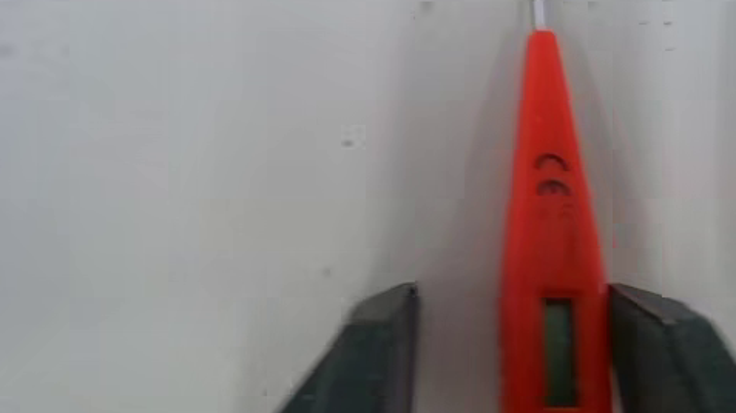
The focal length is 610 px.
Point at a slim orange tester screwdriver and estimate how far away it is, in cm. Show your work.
Pixel: (548, 305)
Edges: (502, 290), (607, 288)
Apparent span = √((607 - 502)² + (290 - 288)²) = 105 px
Actual span ≈ 1.8 cm
Depth = focal length · actual span / apparent span = 610 · 1.8 / 105 = 10.5 cm
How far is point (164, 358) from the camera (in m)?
0.100
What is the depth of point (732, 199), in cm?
11.1
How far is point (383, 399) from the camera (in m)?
0.073
